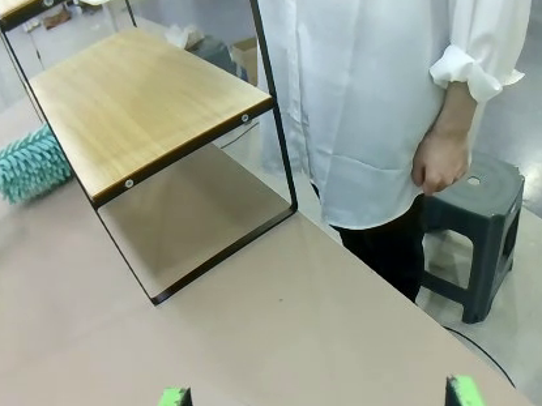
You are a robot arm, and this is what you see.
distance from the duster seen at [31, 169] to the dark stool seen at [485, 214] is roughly ninety-nine centimetres
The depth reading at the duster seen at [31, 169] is sixty-six centimetres.
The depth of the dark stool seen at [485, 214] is one hundred eight centimetres.
